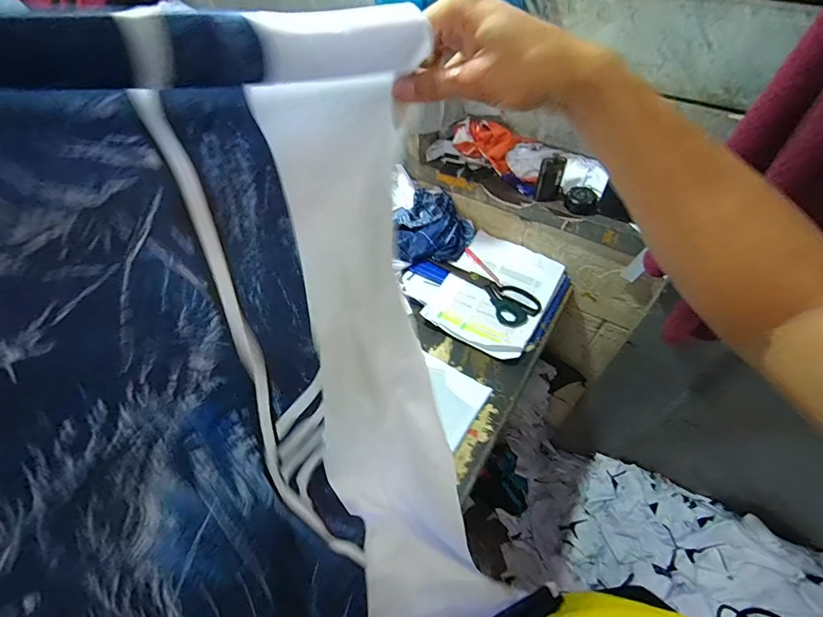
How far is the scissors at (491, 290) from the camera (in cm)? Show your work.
Edge pixels: (432, 263), (541, 305)
Physical span parallel to the image plane ≈ 25.5 cm
Span in the image = √((541 − 432)² + (305 − 263)²) = 117 px
Focal length ≈ 400 px
Depth = focal length × physical span / span in the image = 400 × 25.5 / 117 = 87.2 cm
